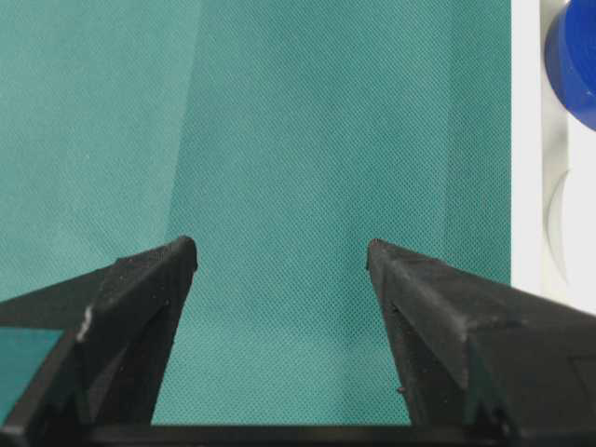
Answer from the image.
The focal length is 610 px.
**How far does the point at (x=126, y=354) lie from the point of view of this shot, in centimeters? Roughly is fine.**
12 cm.

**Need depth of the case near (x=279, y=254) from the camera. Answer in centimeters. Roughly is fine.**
I'd say 25 cm.

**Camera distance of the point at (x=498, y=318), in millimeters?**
Roughly 94 mm.

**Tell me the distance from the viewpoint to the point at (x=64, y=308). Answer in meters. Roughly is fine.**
Approximately 0.10 m.

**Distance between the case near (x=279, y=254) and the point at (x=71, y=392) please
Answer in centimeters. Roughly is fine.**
They're about 17 cm apart.

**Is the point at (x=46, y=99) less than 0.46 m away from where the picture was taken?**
Yes

